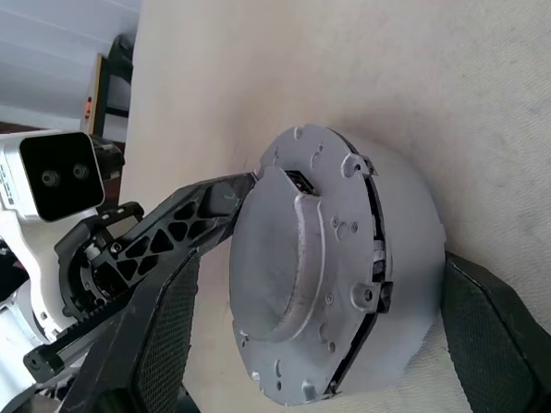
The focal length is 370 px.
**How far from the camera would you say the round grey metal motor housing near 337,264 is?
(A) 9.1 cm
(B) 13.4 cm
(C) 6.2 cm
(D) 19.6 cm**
A

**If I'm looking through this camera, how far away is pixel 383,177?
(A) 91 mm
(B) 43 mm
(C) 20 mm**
A

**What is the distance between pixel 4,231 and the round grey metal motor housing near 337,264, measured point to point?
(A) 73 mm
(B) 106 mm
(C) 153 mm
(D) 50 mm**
C

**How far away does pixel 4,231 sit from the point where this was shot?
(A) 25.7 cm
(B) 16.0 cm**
B

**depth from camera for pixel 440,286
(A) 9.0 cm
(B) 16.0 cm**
A

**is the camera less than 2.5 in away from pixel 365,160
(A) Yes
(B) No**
B

